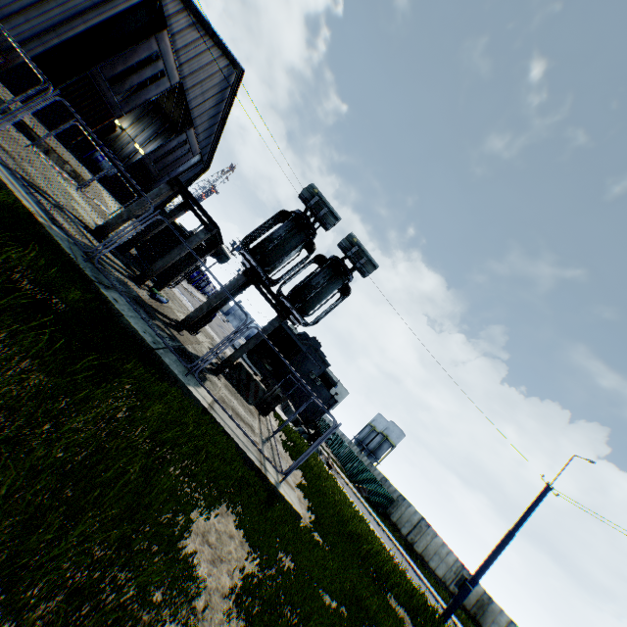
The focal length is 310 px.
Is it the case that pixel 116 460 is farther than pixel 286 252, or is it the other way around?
pixel 286 252

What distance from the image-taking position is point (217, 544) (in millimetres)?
4066

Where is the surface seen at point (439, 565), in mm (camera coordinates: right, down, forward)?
(13377, 26806, 33312)

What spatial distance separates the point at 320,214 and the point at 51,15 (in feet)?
63.3

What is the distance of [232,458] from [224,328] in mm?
40574

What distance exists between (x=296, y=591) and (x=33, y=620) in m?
3.73

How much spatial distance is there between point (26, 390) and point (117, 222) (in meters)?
10.4

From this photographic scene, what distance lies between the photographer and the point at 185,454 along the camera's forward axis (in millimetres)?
4914

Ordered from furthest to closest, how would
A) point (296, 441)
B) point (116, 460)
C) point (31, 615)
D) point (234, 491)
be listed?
point (296, 441) → point (234, 491) → point (116, 460) → point (31, 615)

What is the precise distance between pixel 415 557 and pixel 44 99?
133 ft

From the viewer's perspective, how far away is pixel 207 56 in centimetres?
2578

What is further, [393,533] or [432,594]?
[393,533]

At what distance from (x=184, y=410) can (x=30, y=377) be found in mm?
2917

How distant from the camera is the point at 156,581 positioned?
280 centimetres

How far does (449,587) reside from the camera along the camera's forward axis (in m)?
33.4

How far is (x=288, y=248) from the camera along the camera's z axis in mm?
12594

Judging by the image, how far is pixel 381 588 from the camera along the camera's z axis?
8.71m

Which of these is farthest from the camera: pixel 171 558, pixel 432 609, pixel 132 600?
pixel 432 609

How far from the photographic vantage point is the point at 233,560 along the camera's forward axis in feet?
13.2

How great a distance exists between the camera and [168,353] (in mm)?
8133

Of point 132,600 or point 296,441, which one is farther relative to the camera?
point 296,441

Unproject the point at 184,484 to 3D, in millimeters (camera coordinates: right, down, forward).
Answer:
(-1734, 2301, 4219)

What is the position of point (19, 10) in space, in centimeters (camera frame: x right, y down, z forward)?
(-1475, -1519, 1570)
